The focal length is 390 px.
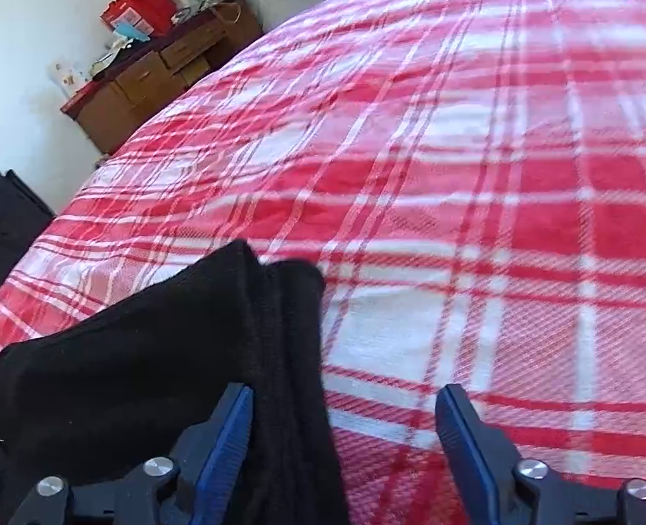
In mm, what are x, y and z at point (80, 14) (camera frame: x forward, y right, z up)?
(1655, -1476, 1524)

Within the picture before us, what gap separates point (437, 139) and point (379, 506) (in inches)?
8.13

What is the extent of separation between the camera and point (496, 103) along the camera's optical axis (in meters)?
0.233

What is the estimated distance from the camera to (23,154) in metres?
1.579

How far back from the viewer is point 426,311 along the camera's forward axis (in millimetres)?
151

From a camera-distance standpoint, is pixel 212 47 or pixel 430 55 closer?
pixel 430 55

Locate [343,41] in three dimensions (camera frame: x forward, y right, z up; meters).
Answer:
(0.514, 0.027, 0.331)

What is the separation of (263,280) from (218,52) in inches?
90.70

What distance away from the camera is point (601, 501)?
56 mm

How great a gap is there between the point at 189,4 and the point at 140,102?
958 mm

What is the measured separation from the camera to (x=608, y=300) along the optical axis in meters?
0.115

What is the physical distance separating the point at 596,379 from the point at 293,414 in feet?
0.334

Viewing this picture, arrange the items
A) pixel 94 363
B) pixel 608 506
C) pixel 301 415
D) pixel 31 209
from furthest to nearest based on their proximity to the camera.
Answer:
pixel 31 209
pixel 94 363
pixel 301 415
pixel 608 506

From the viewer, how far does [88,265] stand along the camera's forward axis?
0.333 meters

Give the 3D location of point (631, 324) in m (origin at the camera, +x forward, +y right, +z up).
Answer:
(0.105, 0.108, -0.020)

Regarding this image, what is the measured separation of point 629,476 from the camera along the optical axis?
74mm

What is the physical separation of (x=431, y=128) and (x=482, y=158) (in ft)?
0.177

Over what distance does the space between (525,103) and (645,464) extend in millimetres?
226

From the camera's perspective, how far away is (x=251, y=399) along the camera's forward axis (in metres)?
0.109

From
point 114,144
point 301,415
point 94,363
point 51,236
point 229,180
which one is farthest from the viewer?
point 114,144

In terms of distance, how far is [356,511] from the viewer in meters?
0.109

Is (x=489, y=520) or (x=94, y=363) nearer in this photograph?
(x=489, y=520)

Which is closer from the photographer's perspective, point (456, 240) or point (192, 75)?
point (456, 240)
